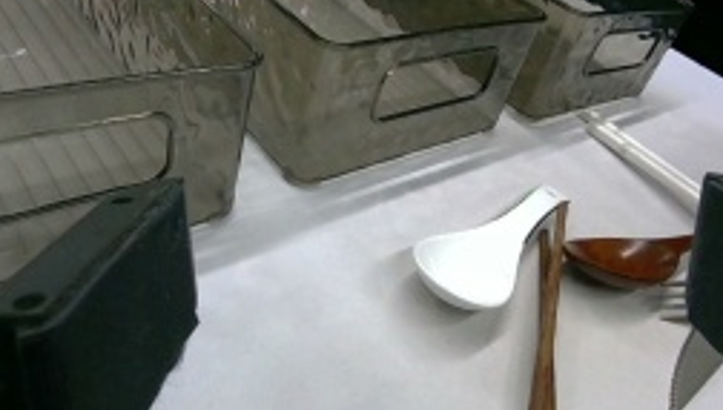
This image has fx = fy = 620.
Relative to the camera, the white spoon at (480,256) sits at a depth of 27.0 centimeters.
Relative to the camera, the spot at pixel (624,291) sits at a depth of 29.1 centimeters.
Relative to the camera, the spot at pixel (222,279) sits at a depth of 24.4 centimeters.
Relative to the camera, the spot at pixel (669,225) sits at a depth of 34.6 centimeters.
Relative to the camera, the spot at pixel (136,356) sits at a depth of 8.0 centimeters.
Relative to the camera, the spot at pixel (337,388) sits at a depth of 21.9 centimeters.
